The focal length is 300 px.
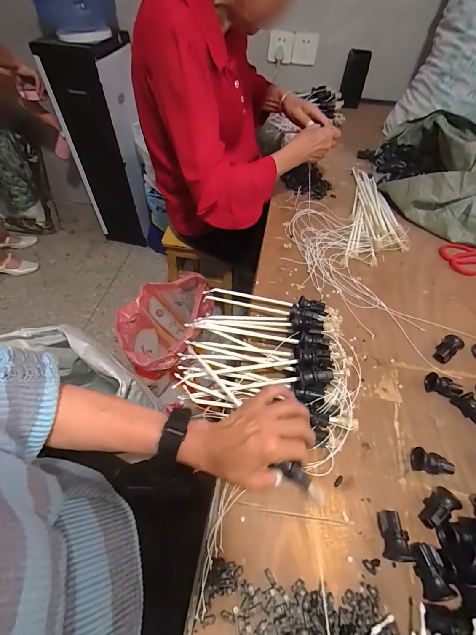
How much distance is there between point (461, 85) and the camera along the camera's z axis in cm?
80.2

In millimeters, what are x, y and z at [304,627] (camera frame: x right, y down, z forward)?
(67, 311, 299)

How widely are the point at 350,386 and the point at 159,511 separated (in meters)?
0.327

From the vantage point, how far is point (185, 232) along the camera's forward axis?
0.847 m

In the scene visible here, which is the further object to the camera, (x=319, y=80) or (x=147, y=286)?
(x=319, y=80)

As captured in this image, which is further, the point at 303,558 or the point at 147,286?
the point at 147,286

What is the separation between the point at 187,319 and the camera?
933 millimetres

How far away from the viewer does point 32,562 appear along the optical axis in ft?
0.646

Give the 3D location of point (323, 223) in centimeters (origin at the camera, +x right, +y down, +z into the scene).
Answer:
(20.2, -22.2, 70.3)

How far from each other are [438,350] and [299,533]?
0.359 meters

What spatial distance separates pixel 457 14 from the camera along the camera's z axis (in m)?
0.765

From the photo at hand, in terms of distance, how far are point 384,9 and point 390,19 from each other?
0.125ft

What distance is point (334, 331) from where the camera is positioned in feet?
1.493

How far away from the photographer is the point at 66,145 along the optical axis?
123.0cm

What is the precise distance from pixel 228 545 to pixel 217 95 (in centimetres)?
73.5

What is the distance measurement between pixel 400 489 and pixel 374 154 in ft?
2.865

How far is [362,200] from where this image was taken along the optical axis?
739 mm

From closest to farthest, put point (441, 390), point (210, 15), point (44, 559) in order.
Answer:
point (44, 559)
point (441, 390)
point (210, 15)

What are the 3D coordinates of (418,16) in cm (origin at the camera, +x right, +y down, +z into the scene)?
(63.9, -106.1, 105.0)

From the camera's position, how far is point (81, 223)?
161.7 centimetres

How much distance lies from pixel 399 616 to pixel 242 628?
0.164 m

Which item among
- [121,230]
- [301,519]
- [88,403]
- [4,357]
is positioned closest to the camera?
[4,357]

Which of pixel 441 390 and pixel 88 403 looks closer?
pixel 88 403
